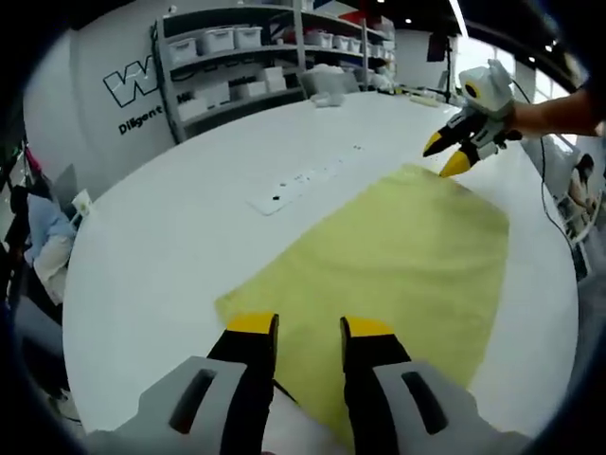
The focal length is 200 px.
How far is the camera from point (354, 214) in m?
0.243

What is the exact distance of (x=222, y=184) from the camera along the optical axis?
1.088 feet

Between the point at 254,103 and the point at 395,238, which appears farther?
the point at 254,103

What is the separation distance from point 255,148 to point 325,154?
17.4 centimetres

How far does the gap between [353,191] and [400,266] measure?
5.55 inches

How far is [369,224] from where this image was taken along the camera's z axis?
0.748 ft

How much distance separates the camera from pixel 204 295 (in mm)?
180

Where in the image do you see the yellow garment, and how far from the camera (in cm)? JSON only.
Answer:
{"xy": [388, 256], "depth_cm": 19.3}

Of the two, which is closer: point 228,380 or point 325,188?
point 228,380

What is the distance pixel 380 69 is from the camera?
200.6 centimetres

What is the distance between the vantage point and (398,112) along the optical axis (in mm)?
691

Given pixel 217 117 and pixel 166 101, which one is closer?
pixel 166 101

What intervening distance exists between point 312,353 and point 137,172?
73.4 centimetres

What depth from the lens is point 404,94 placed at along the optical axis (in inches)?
44.51

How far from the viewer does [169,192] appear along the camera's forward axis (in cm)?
34.0

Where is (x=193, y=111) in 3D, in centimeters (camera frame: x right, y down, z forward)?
(-99.0, -101.0, 134.4)

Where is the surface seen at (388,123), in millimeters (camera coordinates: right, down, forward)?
(264, -332, 549)

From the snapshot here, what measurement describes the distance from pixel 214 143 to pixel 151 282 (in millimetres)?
466
